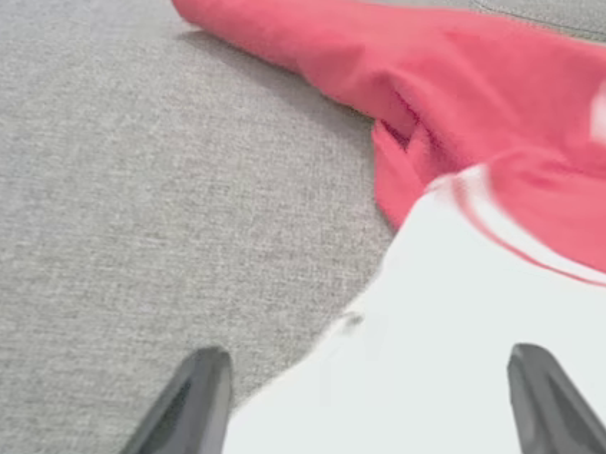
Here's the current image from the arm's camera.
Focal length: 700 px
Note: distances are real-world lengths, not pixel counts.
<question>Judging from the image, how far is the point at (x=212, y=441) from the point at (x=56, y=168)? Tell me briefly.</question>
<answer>It comes to 14 centimetres.</answer>
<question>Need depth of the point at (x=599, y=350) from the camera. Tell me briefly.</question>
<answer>Roughly 16 centimetres.</answer>
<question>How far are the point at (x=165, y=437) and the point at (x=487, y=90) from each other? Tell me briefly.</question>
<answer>Approximately 18 centimetres.</answer>
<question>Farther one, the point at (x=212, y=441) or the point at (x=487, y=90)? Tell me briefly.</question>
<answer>That would be the point at (x=487, y=90).</answer>
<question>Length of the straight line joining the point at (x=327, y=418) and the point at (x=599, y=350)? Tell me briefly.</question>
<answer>I get 7 centimetres.</answer>
